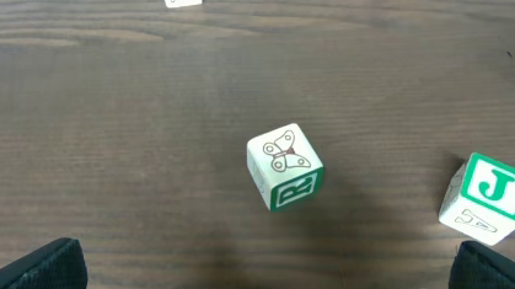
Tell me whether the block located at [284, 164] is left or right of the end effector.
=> Right.
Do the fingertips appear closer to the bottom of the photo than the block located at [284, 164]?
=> Yes.
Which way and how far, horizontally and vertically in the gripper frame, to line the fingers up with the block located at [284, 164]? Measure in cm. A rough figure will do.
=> 1 centimeter to the right, then 4 centimeters down.
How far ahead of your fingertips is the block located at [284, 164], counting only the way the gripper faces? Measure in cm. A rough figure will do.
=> 10 centimeters.
